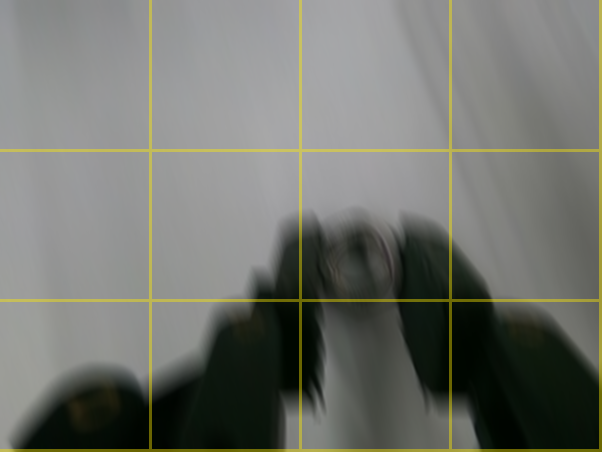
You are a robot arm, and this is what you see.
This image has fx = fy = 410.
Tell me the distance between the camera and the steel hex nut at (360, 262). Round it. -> 0.09 m
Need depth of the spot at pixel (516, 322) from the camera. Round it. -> 0.07 m
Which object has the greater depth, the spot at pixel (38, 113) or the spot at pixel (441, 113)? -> the spot at pixel (38, 113)
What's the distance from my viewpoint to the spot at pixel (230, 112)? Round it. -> 0.13 m
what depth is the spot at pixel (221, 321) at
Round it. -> 0.07 m
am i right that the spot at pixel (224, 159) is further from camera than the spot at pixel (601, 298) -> yes
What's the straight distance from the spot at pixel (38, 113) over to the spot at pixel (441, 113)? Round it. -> 0.13 m
